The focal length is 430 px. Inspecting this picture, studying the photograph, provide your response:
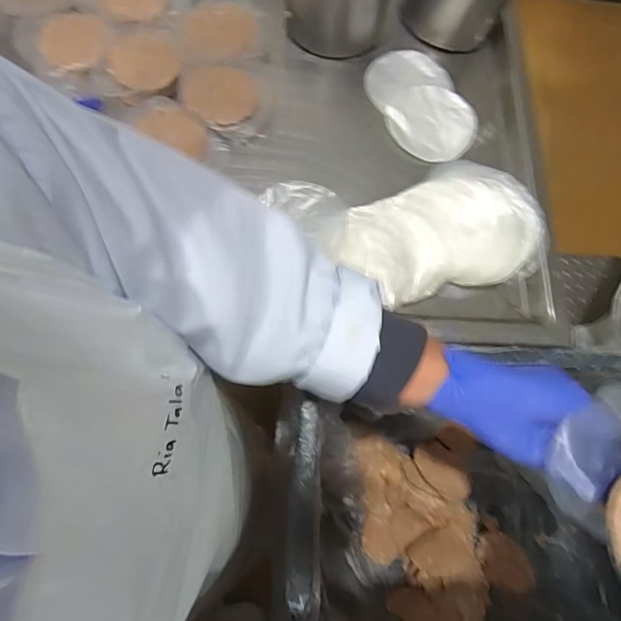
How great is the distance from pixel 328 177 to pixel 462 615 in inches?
22.25

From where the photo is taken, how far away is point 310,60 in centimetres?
61.0

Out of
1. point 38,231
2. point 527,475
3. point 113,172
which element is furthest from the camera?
point 527,475

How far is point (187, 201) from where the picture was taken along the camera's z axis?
243 millimetres

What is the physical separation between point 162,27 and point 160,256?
492 millimetres

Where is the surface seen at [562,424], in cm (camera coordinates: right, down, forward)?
(18.0, 8.1, 30.3)

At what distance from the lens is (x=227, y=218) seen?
0.253 metres

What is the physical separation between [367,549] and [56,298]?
1.915ft

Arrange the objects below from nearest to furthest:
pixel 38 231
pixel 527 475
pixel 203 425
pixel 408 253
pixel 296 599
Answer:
1. pixel 38 231
2. pixel 203 425
3. pixel 296 599
4. pixel 408 253
5. pixel 527 475

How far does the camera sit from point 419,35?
635 millimetres

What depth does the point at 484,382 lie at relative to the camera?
0.313m

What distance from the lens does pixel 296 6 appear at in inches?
22.43

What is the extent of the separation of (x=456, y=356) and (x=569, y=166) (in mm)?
1952

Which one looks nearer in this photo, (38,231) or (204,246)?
(38,231)

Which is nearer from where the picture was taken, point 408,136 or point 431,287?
point 431,287

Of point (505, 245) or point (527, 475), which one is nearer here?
point (505, 245)

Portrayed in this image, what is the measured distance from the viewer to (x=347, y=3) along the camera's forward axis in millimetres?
546

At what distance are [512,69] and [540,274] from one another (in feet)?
1.273

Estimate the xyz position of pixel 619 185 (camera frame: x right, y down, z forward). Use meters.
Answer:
(1.372, -0.557, 1.892)

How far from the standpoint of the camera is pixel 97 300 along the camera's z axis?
0.209m

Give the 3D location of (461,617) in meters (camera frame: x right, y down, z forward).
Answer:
(0.182, 0.370, 0.513)

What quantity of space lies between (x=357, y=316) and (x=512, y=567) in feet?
1.784

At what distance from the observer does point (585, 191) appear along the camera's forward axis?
75.36 inches
